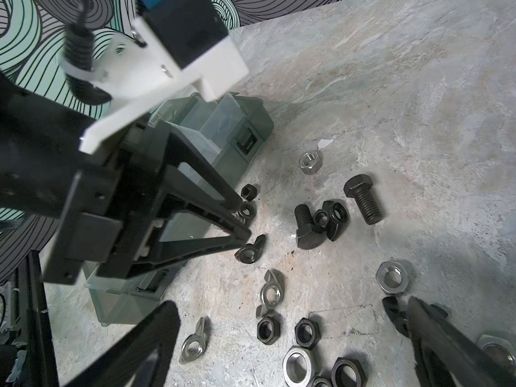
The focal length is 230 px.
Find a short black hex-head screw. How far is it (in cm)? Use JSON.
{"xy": [357, 186], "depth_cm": 20.9}
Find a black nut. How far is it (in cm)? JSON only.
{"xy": [307, 329], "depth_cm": 18.7}
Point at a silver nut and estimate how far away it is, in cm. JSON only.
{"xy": [391, 273], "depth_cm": 17.7}
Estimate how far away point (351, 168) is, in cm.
24.8
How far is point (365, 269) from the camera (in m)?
0.19
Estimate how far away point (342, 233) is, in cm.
21.7
